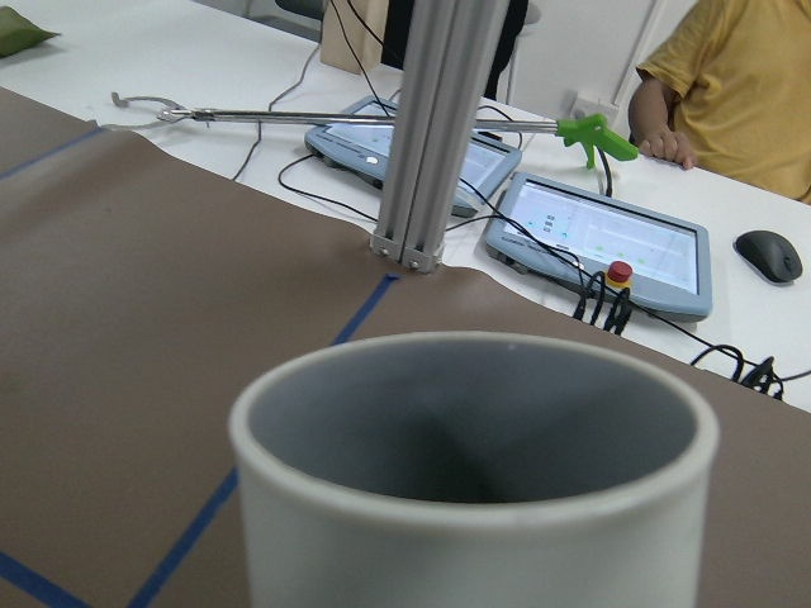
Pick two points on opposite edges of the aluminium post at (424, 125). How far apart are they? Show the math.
Real size ≈ 6.3 cm
Edges: (395, 117), (469, 137)
Size in pixels = √((469 - 395)² + (137 - 117)²) = 77 px
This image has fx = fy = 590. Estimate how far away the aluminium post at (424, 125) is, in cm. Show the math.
Depth = focal length × real size / size in pixels = 590 × 6.3 / 77 = 48.3 cm
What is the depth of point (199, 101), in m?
0.99
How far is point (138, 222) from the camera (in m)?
0.57
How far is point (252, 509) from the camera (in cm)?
11.7
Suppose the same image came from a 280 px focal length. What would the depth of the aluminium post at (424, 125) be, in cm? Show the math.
Depth = focal length × real size / size in pixels = 280 × 6.3 / 77 = 22.9 cm
